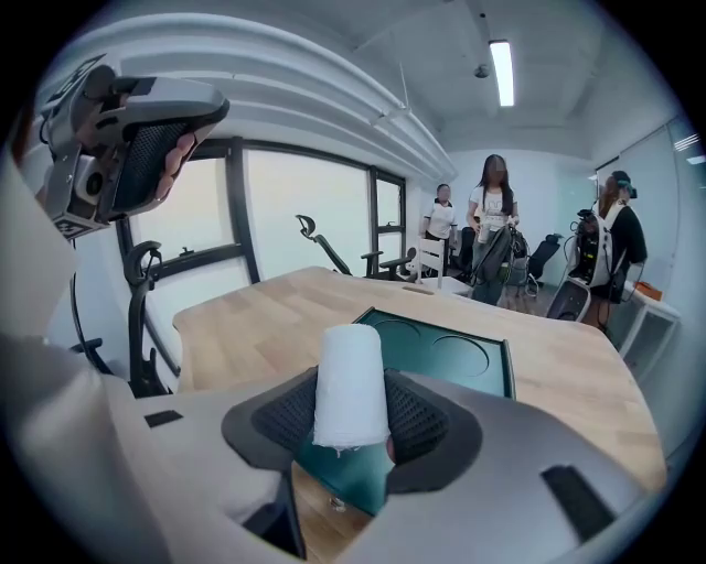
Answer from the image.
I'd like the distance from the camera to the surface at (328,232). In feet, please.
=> about 5.9 ft
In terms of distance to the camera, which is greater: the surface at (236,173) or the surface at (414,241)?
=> the surface at (414,241)
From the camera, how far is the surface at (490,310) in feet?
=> about 1.4 ft
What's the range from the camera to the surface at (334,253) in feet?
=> about 4.1 ft
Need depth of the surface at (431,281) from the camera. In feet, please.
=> about 5.1 ft
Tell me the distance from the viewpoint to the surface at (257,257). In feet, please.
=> about 4.2 ft
